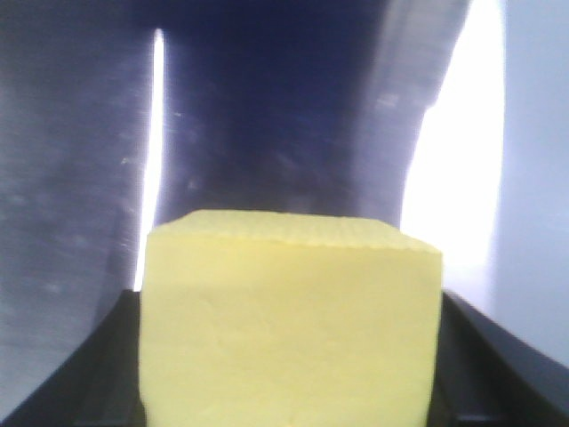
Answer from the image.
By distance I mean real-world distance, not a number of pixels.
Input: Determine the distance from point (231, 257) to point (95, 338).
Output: 1.5 inches
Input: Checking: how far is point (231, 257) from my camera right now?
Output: 3.2 inches
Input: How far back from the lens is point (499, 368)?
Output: 3.2 inches
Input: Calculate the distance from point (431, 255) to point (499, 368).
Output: 0.9 inches
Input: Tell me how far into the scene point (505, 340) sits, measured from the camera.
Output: 3.6 inches
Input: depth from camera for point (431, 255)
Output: 3.3 inches
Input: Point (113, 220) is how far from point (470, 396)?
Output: 6.2 inches
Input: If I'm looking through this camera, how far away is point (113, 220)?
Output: 7.6 inches
